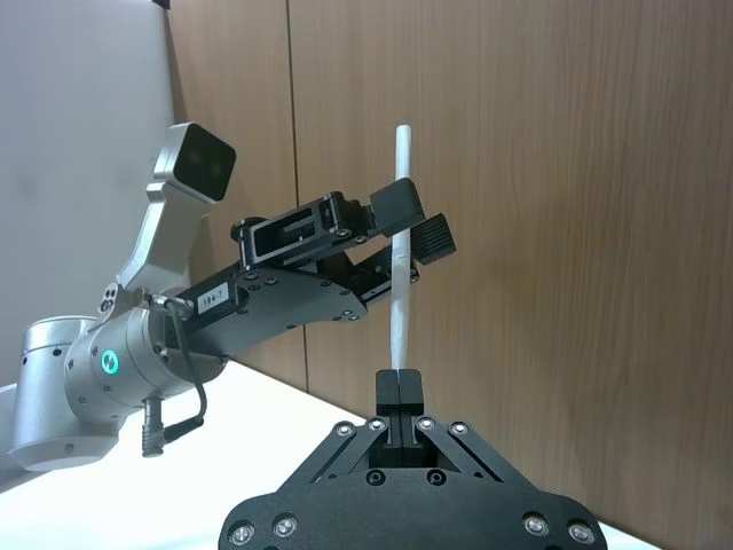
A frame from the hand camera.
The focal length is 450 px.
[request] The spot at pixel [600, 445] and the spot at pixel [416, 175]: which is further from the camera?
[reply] spot at pixel [416, 175]
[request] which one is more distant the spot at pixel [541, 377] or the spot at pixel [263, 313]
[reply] spot at pixel [541, 377]
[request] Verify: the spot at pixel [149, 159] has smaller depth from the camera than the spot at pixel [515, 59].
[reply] No
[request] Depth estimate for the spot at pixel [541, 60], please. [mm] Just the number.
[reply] 407
